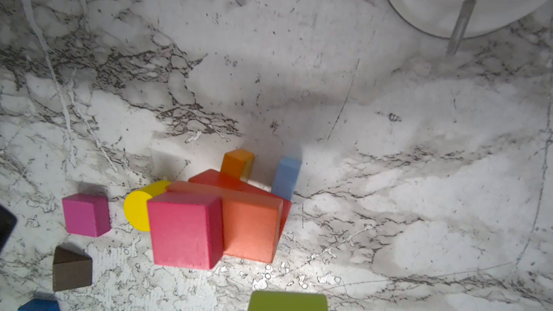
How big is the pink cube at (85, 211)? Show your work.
Real span ≈ 3.4 cm
Edge pixels: (83, 194), (89, 236)
Span in pixels = √((89 − 83)² + (236 − 194)²) = 42 px
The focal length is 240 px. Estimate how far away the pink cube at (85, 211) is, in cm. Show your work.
Distance from the camera = focal length × real span ÷ span in pixels = 240 × 3.4 ÷ 42 = 19.4 cm
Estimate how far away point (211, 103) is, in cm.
18.4
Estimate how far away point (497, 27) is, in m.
0.14
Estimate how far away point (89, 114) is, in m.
0.20
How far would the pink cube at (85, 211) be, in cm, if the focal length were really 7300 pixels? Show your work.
Distance from the camera = focal length × real span ÷ span in pixels = 7300 × 3.4 ÷ 42 = 591.0 cm
